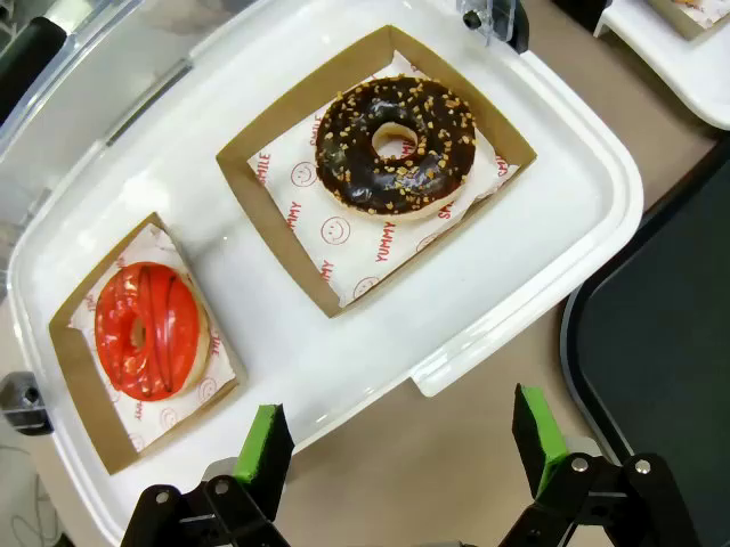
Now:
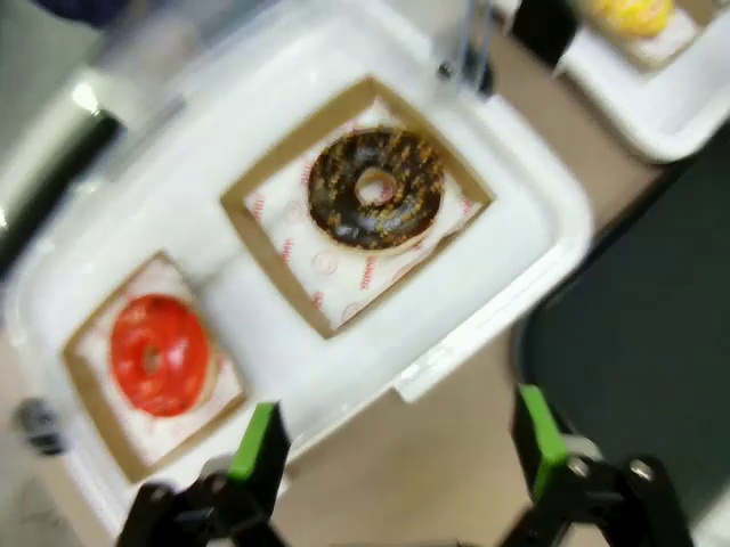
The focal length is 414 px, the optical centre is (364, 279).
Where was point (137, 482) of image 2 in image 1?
[120, 470]
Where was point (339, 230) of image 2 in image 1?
[350, 191]
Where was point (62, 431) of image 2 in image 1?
[50, 409]
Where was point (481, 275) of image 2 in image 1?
[518, 249]
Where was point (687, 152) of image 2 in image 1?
out of view
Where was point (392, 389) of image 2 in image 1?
[410, 380]
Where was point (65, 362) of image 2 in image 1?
[51, 336]
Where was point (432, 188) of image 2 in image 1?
[460, 142]
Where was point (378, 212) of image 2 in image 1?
[394, 169]
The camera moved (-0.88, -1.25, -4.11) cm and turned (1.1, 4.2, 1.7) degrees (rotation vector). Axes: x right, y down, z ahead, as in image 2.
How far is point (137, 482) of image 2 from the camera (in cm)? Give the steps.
Same point in image 1: (120, 470)
Lens distortion: too large to triangulate
Depth ≈ 26.7 cm
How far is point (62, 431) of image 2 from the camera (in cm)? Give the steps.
Same point in image 1: (50, 409)
Lens distortion: too large to triangulate
Depth ≈ 27.7 cm
